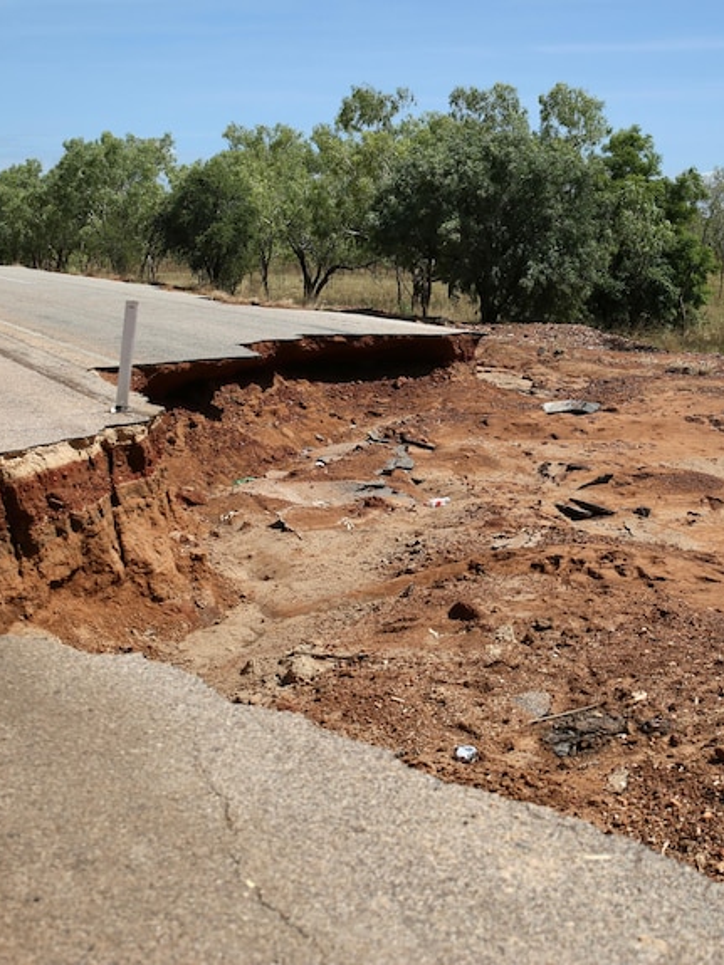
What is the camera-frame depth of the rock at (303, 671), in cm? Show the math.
Edges: (283, 670), (331, 666)
Physical size parallel to the image plane ≈ 27.5 cm
Apparent size = √((331 - 283)² + (670 - 666)²) = 48 px
Focal length ≈ 1010 px
Depth = focal length · physical size / apparent size = 1010 · 27.5 / 48 = 578.6 cm
